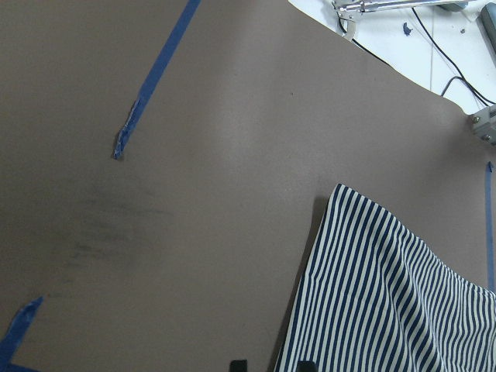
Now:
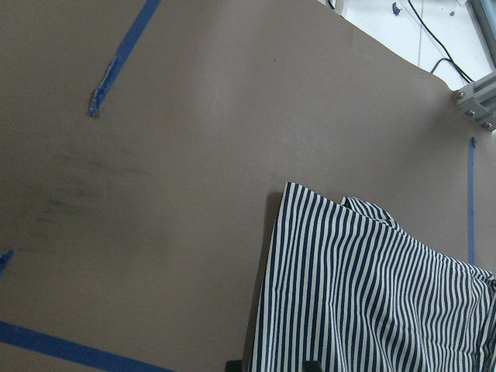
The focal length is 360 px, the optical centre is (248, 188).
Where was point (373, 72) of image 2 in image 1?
[388, 100]
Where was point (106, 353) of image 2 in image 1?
out of view
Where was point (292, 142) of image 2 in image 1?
[310, 176]
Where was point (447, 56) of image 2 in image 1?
[459, 75]
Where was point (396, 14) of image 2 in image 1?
[407, 34]
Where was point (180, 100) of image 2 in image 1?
[200, 138]
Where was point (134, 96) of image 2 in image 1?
[156, 136]
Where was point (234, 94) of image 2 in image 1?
[252, 130]
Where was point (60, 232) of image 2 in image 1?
[88, 277]
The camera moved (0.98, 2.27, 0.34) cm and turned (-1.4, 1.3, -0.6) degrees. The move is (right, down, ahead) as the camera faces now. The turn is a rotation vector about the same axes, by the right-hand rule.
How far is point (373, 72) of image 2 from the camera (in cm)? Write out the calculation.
In image 1: (388, 100)
Lens distortion: small
Corrected for the turn = (388, 100) rotated by (1.4, -1.3, 0.6) degrees = (380, 93)
Parallax in y = 93 − 72 = 21 px
Pixels from centre = 93 − 188 = -95 px
Depth = (focal length × move down − pixels from centre × move ahead) ÷ parallax = (360 × 2.27 − (-95) × 0.34) ÷ 21 = (817.2 − (-32.3)) ÷ 21 = 849.5 ÷ 21 = 40.5 cm
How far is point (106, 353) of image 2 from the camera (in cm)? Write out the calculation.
In image 1: out of view, so can't triangulate
Estimated depth ≈ 22.0 cm
